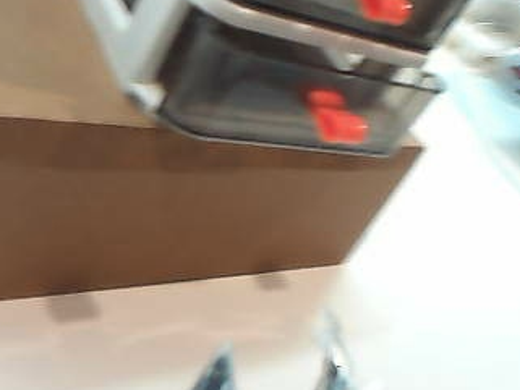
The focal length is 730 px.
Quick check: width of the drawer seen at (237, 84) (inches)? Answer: Roughly 1.7 inches.
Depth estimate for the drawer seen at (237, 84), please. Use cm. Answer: Roughly 28.4 centimetres.
